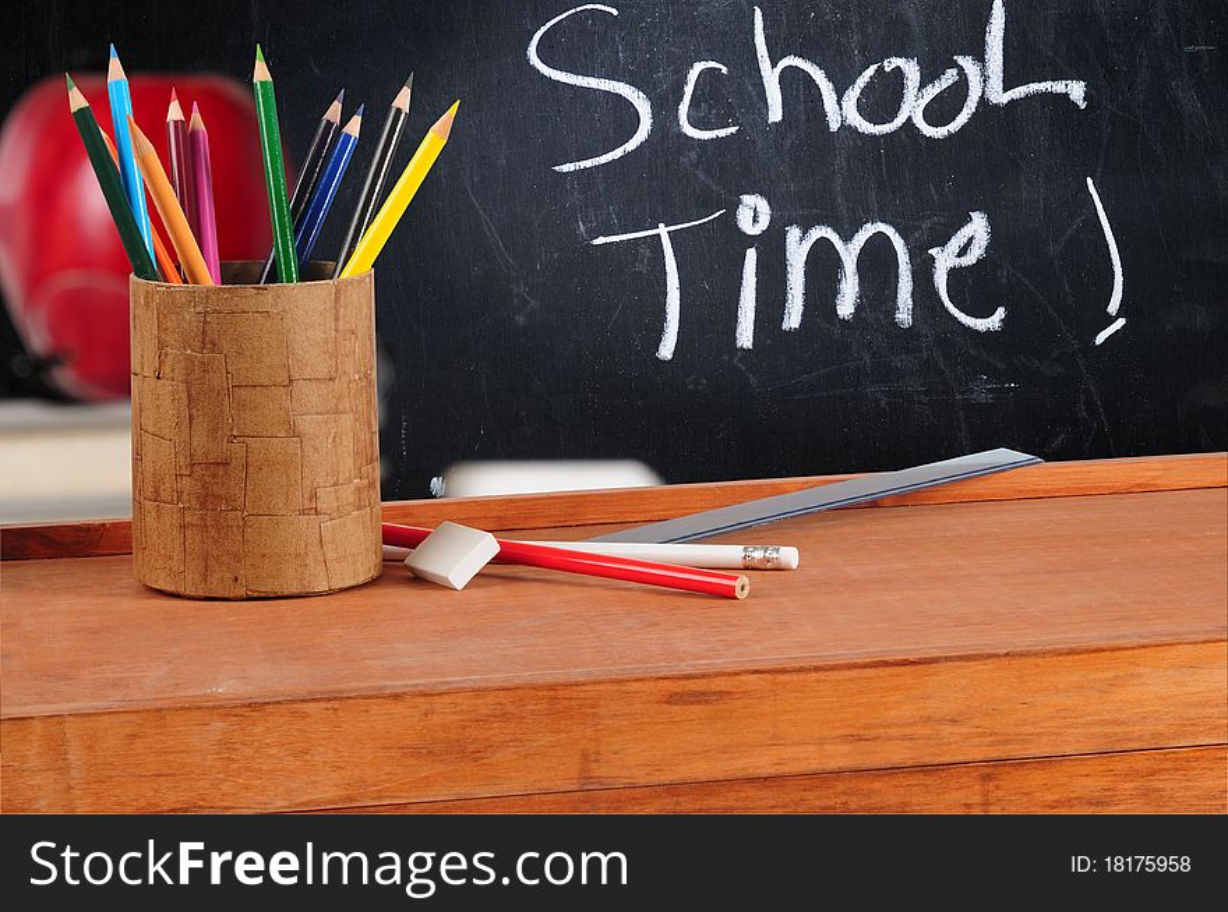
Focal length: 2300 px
Is the green pencil at (x=274, y=170) more distant from the camera than 0.4 m? True or false?
True

What is the depth value of the blue pencil at (x=126, y=145)? [m] Just the number.
0.772

Using depth, how far is the spot at pixel (x=193, y=271) from the green pencil at (x=274, y=170)? [m] Just the number.
0.044

How far is the red pencil at (x=595, y=565) from me, looking through this camera? [m] Just the number.
0.796

Which is nearest the camera out of the wooden pencil holder at (x=256, y=434) and the silver ruler at (x=824, y=499)?
wooden pencil holder

Which is closer: the spot at pixel (x=1154, y=735), the spot at pixel (x=462, y=212)?
spot at pixel (x=1154, y=735)

How far does the black pencil at (x=376, y=175) lie from the point of view of this shot? [m] Just the number.
0.786

